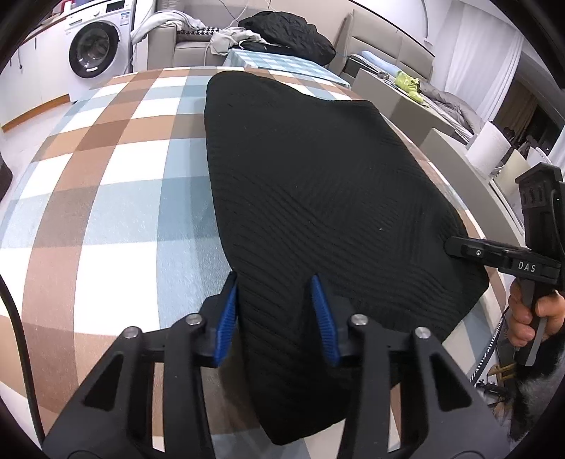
Depth reading at the black knit near (318,182) (centimeters)? Leave out the unit.
Answer: 19
